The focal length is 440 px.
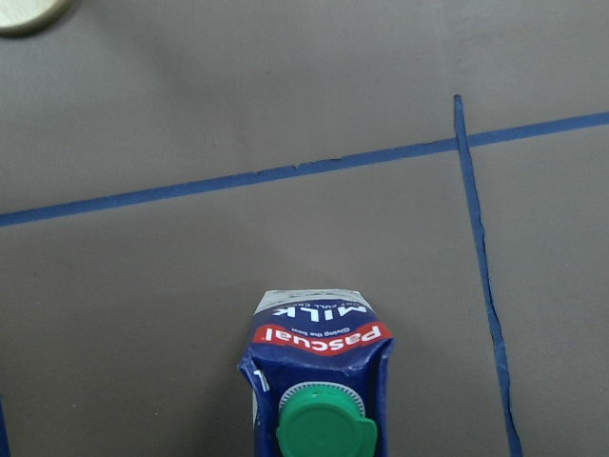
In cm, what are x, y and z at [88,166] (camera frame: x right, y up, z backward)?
(-17.1, 5.1, -35.0)

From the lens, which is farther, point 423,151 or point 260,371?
point 423,151

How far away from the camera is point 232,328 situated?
1.143 ft

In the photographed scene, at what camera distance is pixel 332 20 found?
351 millimetres

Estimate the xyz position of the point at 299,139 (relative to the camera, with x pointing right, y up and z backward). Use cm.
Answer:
(-0.5, 7.2, -35.0)

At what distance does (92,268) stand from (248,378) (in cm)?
23.7

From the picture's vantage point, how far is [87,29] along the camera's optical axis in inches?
13.81

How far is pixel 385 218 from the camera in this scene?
349 mm

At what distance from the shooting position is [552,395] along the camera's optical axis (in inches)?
13.68

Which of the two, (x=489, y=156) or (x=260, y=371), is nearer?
(x=260, y=371)

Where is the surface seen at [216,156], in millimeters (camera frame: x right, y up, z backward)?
(-70, 59, -350)

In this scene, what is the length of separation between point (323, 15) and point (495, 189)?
194 millimetres

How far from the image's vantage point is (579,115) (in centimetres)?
35.1

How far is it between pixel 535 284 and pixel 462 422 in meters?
0.123

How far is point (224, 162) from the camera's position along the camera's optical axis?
350 millimetres

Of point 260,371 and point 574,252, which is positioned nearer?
point 260,371

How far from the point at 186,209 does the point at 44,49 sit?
0.564ft

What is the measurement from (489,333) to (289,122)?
229 millimetres

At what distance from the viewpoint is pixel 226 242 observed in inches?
13.75

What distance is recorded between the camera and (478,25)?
351 mm

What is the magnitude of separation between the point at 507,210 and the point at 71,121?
35.2 cm
